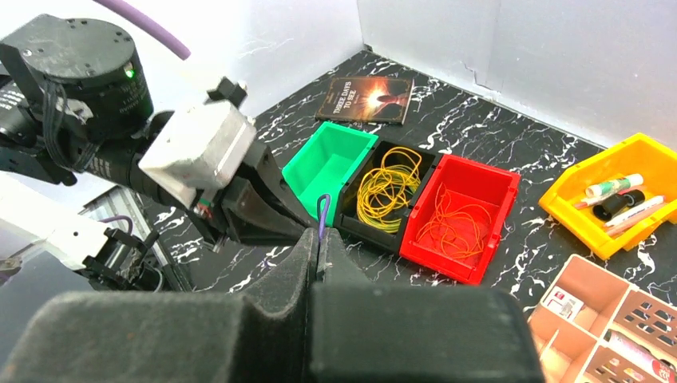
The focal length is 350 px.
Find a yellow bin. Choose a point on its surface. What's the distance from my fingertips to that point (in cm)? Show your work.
Where the fingertips would meet: at (320, 236), depth: about 14.9 cm
Yellow bin: at (638, 155), depth: about 53.3 cm
Ahead = object depth - fingertip depth = 53.3 - 14.9 = 38.4 cm
Right of the fingertips: about 47.4 cm
Down from the fingertips: about -7.9 cm
Total distance = sqrt(ahead^2 + right^2 + down^2) = sqrt(38.4^2 + 47.4^2 + (-7.9)^2) = 61.5 cm
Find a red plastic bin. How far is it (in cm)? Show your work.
Pixel: (481, 185)
Opposite edges: (438, 271), (478, 162)
Apparent span = sqrt((478 - 438)^2 + (271 - 162)^2) = 116 px
Actual span: about 18.4 cm
Distance = focal length * actual span / apparent span = 350 * 18.4 / 116 = 55.5 cm
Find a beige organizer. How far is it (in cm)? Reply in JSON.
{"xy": [586, 361], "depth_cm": 34.6}
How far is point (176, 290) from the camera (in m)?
0.586
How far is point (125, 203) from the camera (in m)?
0.761
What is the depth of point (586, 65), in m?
0.587
